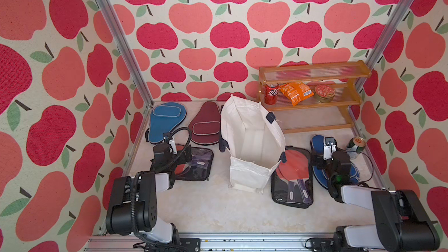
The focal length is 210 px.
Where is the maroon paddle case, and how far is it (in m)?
(205, 124), 1.067 m
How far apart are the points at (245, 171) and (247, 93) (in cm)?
58.7
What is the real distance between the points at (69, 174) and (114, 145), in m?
0.241
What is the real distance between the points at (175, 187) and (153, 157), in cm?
24.6
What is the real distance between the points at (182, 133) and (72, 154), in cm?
48.3
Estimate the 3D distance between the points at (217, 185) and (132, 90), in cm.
66.9
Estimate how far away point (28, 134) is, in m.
0.542
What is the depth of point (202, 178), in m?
0.912
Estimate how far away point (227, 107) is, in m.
0.907
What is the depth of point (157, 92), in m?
1.222
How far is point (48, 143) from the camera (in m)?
0.602
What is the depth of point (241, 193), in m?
0.895
